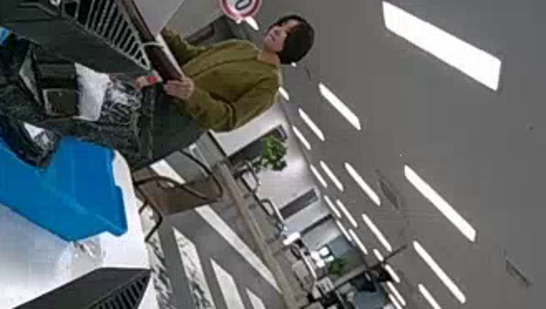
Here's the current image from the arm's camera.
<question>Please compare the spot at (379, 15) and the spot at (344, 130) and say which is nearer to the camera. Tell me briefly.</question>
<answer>The spot at (379, 15) is the nearer one.</answer>
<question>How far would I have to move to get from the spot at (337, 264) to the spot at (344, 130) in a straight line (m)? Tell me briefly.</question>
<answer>Somewhere around 4.07 m.</answer>
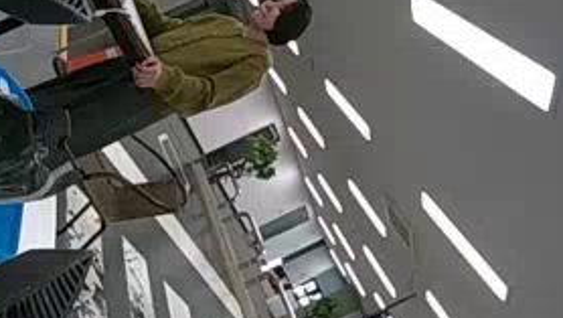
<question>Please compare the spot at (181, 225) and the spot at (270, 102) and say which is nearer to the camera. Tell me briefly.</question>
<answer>The spot at (181, 225) is the nearer one.</answer>
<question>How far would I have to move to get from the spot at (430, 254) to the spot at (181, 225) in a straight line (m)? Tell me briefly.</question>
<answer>Somewhere around 3.13 m.</answer>
